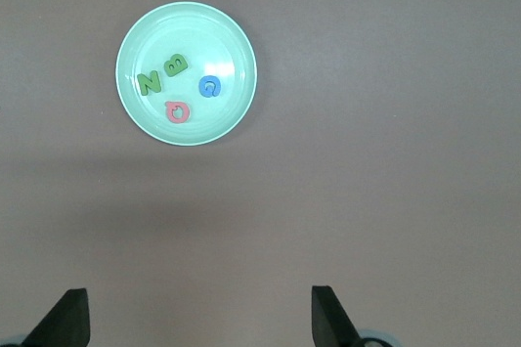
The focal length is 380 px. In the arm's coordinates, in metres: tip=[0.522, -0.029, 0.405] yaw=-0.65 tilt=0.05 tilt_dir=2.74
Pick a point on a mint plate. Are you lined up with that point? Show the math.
Mint plate: at (189, 29)
Spot straight below the gripper: (229, 160)
Gap right in the picture ≈ -0.054 m
Gap up in the picture ≈ 0.190 m
Picture right, in the arm's axes = (cos(yaw), sin(yaw)) = (cos(-0.65), sin(-0.65)) = (0.796, -0.605)
Picture up, in the arm's axes = (-sin(yaw), cos(yaw)) = (0.605, 0.796)
Move = gap right × picture right + gap up × picture up = -0.054 × (0.796, -0.605) + 0.190 × (0.605, 0.796) = (0.072, 0.184) m
Goal = tip + move = (0.522, -0.029) + (0.072, 0.184) = (0.594, 0.155) m
Distance to move = √(0.072² + 0.184²) = 0.198 m
Lined up (within 0.02 m)? 0.198 ≥ 0.02, so no
